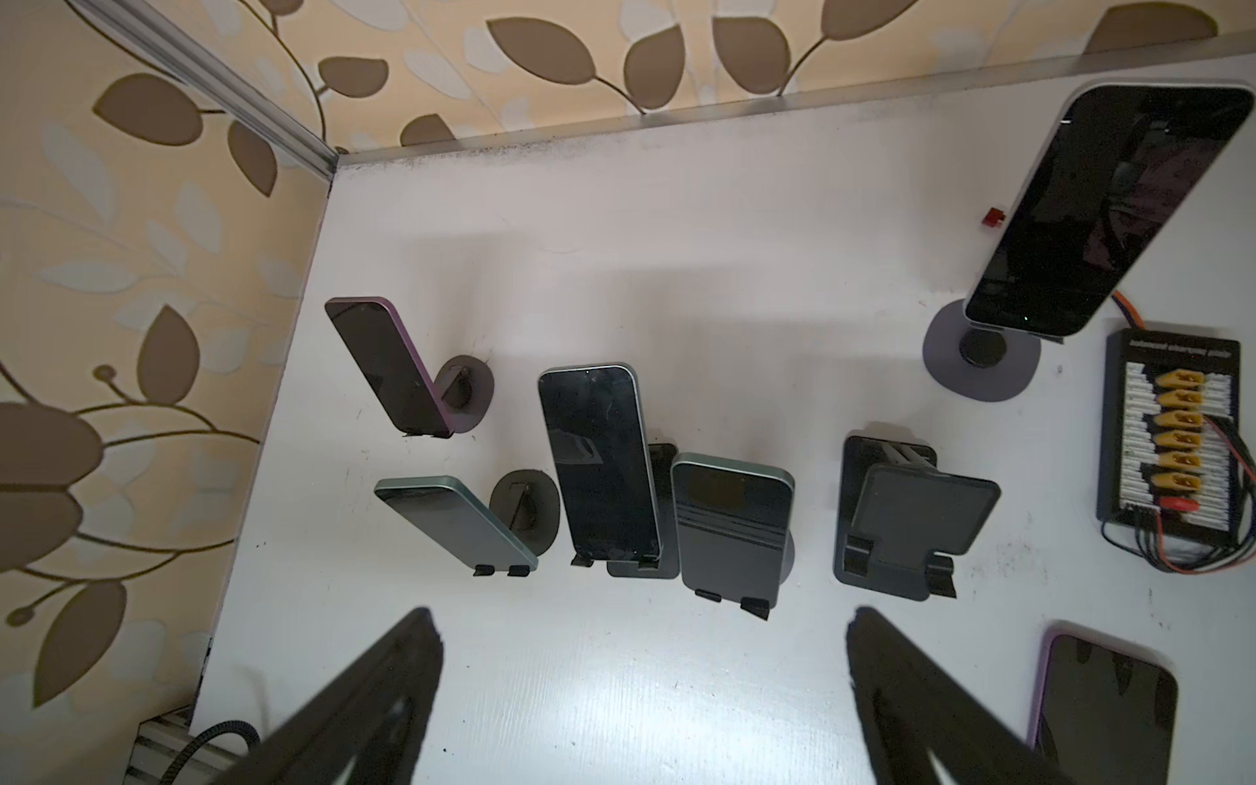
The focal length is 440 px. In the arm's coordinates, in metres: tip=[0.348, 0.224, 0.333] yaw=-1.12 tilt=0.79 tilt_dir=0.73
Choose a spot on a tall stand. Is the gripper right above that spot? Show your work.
Tall stand: at (982, 356)
Going straight down, the gripper lands at: (726, 552)
Error right in the image ≈ 0.211 m
Error up in the image ≈ 0.139 m
Image right, in the arm's axes = (cos(yaw), sin(yaw)) = (cos(-1.12), sin(-1.12)) = (0.436, -0.900)
Image up, in the arm's axes = (-sin(yaw), cos(yaw)) = (0.900, 0.436)
Move = error right * image right + error up * image up = 0.211 * (0.436, -0.900) + 0.139 * (0.900, 0.436) = (0.217, -0.129) m
New position = tip + move = (0.348, 0.224) + (0.217, -0.129) = (0.565, 0.095) m
Length of the move = sqrt(0.217^2 + (-0.129)^2) = 0.252 m
Lined up (within 0.02 m)? 0.252 >= 0.02, so no
